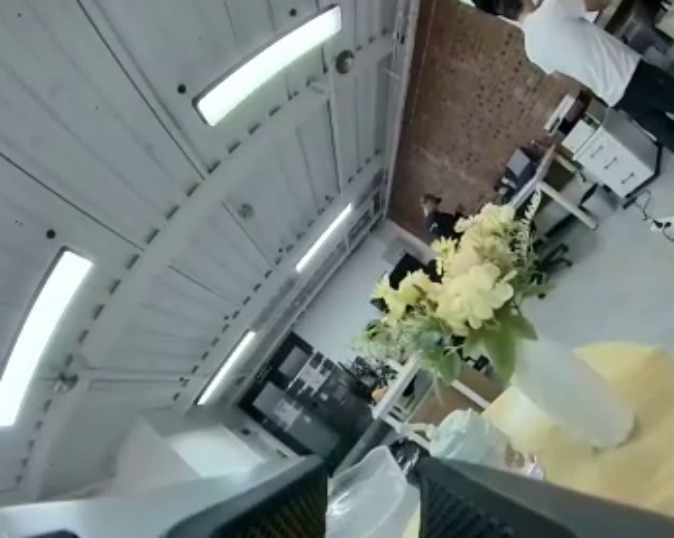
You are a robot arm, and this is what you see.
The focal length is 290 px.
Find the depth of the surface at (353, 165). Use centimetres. 437.6cm, roughly.
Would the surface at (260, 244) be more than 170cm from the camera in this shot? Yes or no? Yes.
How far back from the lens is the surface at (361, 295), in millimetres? About 4751mm from the camera.
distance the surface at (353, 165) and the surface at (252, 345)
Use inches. It's about 124.1in.
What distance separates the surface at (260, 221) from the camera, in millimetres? It's about 3359mm away.
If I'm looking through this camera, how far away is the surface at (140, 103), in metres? Roughly 1.532m.
